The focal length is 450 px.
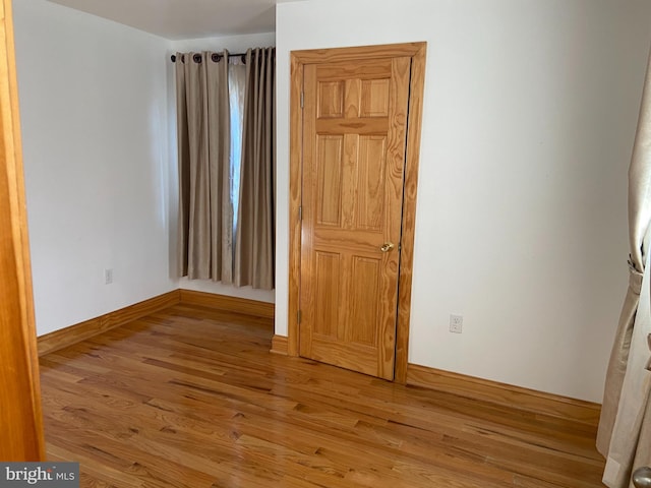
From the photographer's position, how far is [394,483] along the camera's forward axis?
212cm

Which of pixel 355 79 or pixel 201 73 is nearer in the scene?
pixel 355 79

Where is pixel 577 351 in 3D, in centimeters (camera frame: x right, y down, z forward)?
(147, 63, 264)

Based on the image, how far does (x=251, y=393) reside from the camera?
2.86 m

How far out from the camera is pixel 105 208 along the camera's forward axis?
3.73m

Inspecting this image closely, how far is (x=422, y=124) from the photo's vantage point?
280 cm

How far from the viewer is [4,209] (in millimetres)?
825

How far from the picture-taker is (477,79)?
2.64 meters

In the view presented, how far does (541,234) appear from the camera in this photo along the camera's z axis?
2.62 m

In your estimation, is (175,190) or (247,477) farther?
(175,190)

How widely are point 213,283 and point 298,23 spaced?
8.26ft

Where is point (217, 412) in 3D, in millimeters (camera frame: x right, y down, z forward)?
(-635, 987, 2646)

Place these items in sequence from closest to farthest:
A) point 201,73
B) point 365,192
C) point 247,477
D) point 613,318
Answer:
point 247,477 → point 613,318 → point 365,192 → point 201,73

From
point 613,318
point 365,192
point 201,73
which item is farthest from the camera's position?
point 201,73

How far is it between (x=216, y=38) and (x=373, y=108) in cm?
197

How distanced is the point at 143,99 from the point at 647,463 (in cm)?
418

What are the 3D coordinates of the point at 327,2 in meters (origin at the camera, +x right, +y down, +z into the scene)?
(0.01, -1.57, 2.93)

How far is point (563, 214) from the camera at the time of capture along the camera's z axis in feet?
8.43

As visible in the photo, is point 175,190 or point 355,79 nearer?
point 355,79

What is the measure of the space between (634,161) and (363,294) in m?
1.76

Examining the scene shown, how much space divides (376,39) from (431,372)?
218cm

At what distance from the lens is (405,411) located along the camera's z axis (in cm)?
273

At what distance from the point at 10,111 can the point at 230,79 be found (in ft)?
11.1
